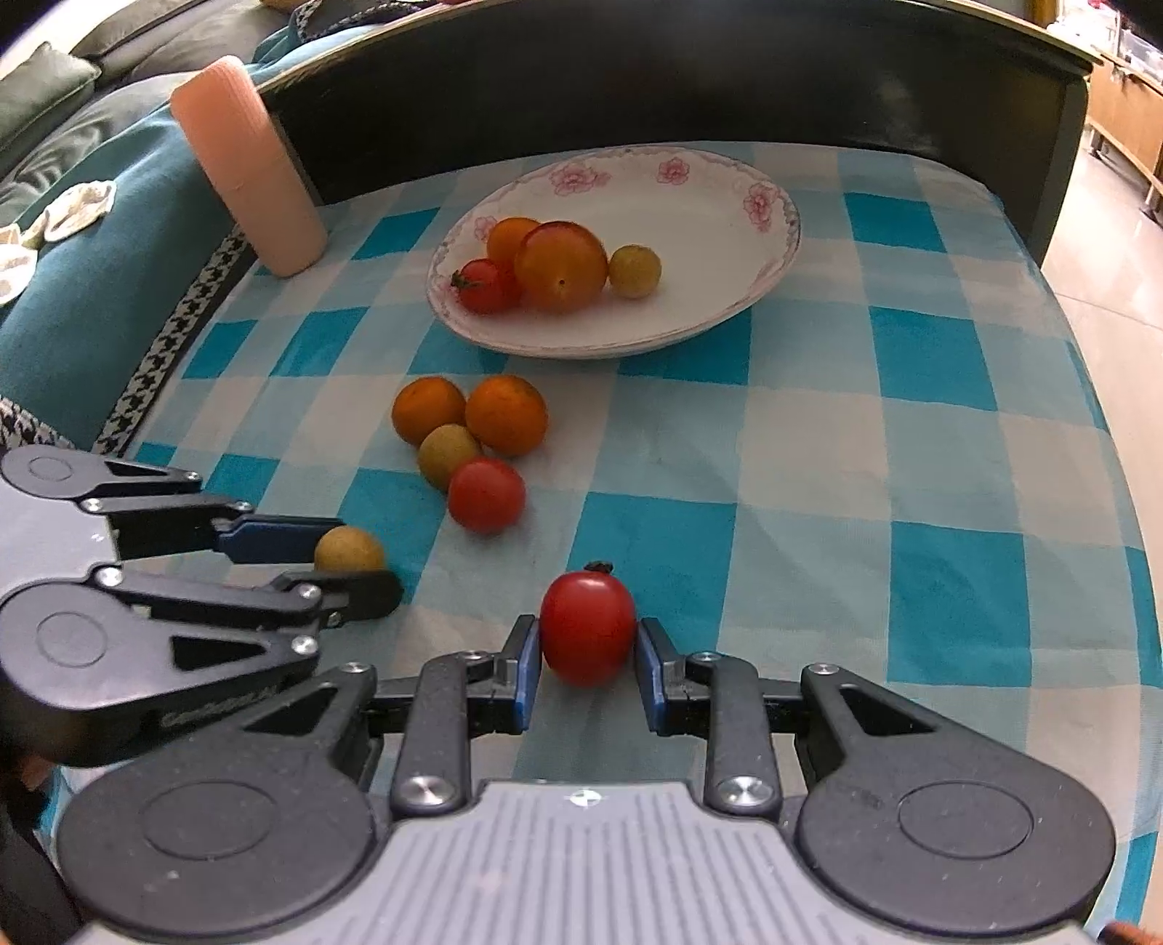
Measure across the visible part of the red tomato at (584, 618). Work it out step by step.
Physical size: about 3.1 cm
Edge pixels: (567, 573), (608, 679)
Size in pixels = sqrt((608 - 567)^2 + (679 - 573)^2) = 114 px
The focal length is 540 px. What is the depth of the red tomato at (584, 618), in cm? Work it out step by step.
Depth = focal length * physical size / size in pixels = 540 * 3.1 / 114 = 14.7 cm
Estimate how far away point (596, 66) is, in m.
0.270
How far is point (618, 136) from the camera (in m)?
0.320
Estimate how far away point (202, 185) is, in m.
0.301
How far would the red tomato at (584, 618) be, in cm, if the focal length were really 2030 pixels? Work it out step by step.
Depth = focal length * physical size / size in pixels = 2030 * 3.1 / 114 = 55.2 cm
